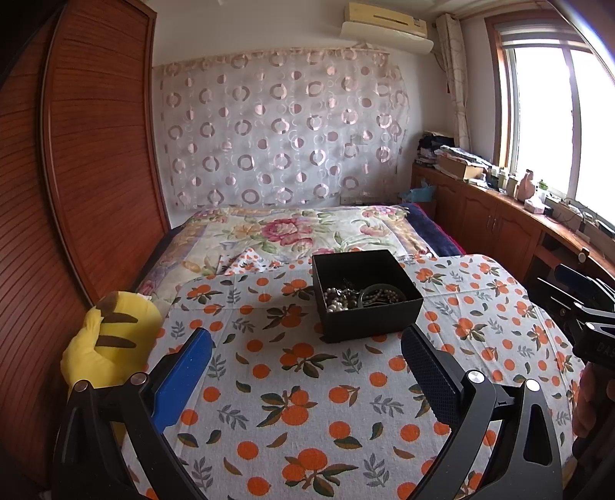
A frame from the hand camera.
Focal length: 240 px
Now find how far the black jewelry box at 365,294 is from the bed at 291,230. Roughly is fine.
Looks like 907 millimetres.
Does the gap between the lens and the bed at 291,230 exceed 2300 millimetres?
No.
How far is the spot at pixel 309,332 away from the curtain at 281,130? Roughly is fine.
They're about 1950 millimetres apart.
